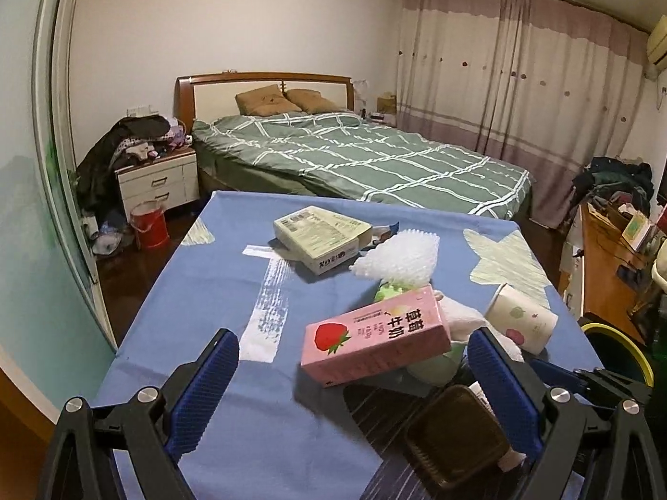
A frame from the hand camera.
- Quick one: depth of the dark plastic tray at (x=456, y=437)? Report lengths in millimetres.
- Approximately 184 millimetres.
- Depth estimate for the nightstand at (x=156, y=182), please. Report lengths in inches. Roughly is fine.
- 63 inches.
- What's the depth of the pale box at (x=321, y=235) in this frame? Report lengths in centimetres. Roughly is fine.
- 41 centimetres or so.
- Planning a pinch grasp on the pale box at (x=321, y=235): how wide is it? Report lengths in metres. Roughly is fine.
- My estimate is 0.11 metres.
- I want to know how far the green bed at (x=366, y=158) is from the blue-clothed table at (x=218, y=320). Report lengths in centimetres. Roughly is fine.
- Around 144 centimetres, point to point.
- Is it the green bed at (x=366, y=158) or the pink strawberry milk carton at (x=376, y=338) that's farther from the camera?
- The farther one is the green bed.
